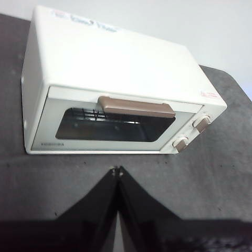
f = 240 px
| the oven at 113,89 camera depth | 14.1 inches |
